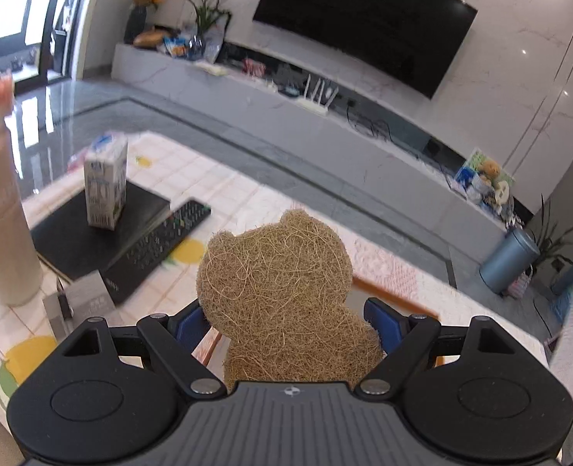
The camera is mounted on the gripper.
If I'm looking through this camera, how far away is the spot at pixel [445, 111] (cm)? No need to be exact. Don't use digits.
One hundred fifty-four centimetres
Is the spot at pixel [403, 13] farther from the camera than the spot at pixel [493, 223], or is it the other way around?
The spot at pixel [493, 223]
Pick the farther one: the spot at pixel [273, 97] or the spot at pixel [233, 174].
The spot at pixel [273, 97]
